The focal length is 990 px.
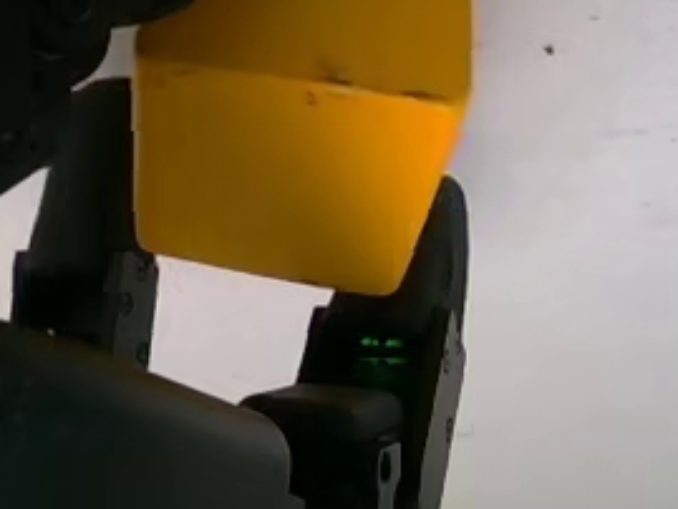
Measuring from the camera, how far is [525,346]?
36.6 centimetres

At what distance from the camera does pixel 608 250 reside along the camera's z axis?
0.298 metres

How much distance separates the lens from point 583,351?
373 mm

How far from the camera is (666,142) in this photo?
247mm

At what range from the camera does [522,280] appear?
0.313 metres

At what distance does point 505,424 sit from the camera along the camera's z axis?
0.453m

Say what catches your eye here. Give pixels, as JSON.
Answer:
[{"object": "yellow block", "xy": [313, 81]}]

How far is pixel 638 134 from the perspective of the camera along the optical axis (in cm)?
24.3

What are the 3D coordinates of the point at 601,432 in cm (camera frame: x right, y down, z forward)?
(11.5, 7.8, 46.7)

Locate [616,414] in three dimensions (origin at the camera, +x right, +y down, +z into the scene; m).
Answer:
(0.115, 0.067, 0.443)

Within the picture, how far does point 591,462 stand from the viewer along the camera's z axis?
518mm
